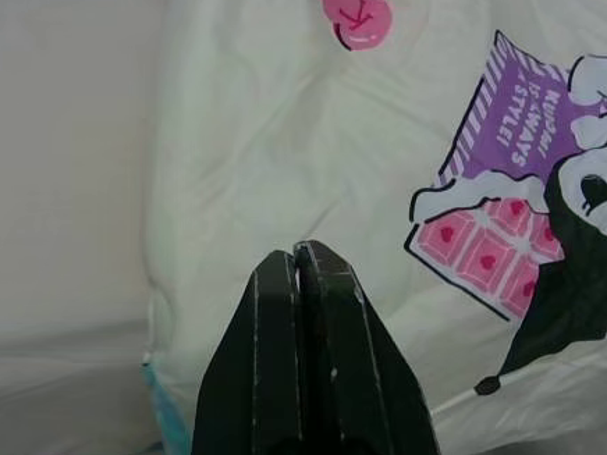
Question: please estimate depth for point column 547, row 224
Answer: 35.4 cm

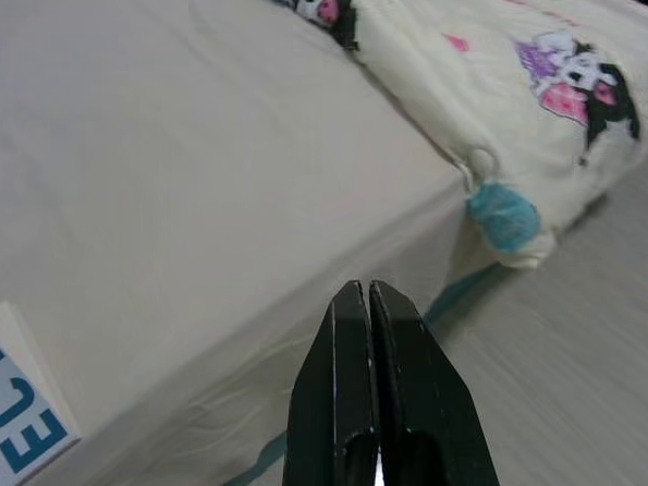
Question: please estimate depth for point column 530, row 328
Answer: 93.5 cm

